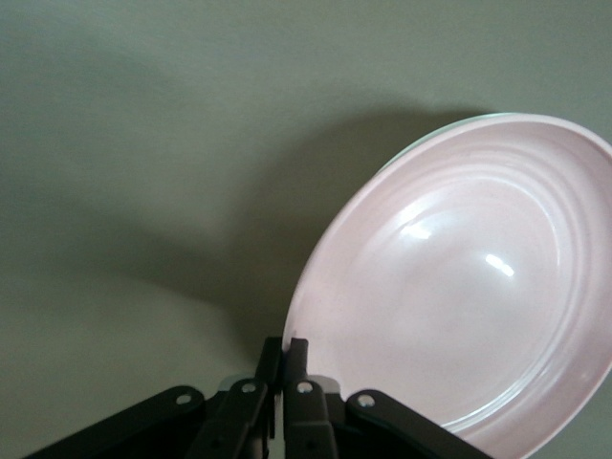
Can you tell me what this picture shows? A black robotic gripper is at the rim of a shiny, pale pink round dish against a plain grey-green surface.
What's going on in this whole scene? A black gripper with visible screws reaches in from the bottom and meets the edge of a glossy pale pink dish on the right. A pale greenish edge peeks out behind the dish's rim. The background is a plain grey-green surface with soft, dark shadows across it.
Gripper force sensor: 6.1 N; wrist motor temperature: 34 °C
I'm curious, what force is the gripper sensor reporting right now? The gripper force sensor reads 6.1 N.
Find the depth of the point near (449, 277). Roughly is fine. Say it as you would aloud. two hundred nine millimetres
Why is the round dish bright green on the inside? It's actually pale pink inside.
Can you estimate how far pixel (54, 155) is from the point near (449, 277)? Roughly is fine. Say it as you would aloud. two hundred eighteen millimetres
